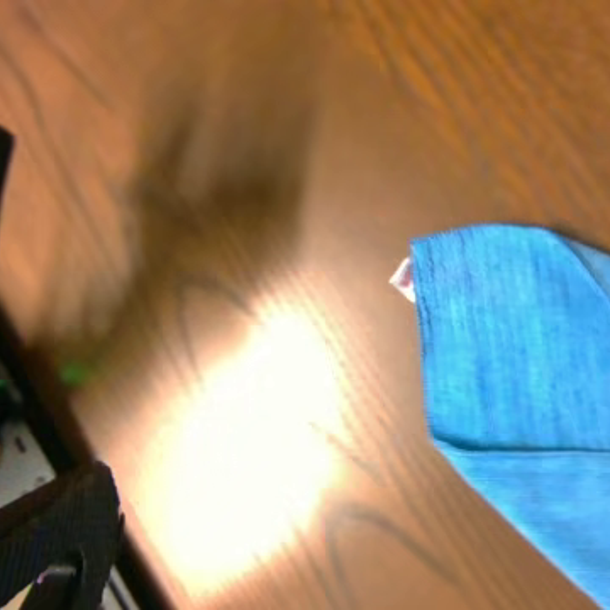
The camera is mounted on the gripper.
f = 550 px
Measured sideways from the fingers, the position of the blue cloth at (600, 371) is 13.6 cm right.
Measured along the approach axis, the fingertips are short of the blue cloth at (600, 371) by 21.5 cm.
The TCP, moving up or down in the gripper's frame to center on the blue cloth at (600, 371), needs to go 10.5 cm down.
